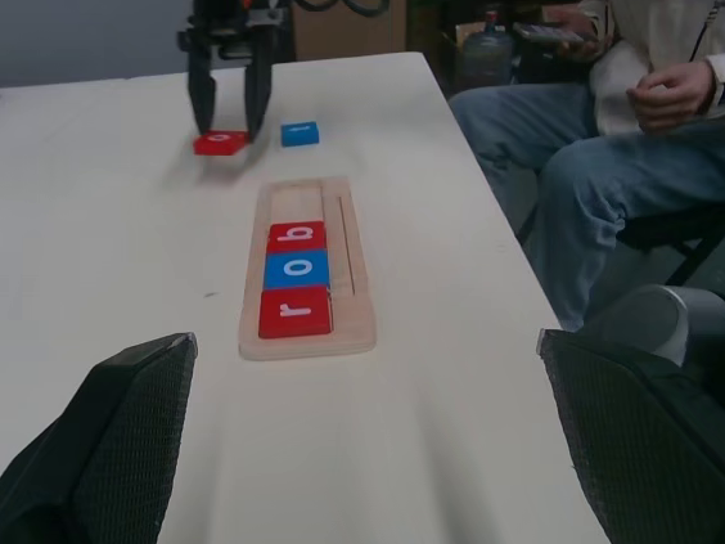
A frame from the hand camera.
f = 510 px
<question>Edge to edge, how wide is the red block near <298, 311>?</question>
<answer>That'd be about 33 mm.</answer>
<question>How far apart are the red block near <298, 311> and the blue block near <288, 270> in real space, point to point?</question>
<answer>About 35 mm, straight-line.</answer>
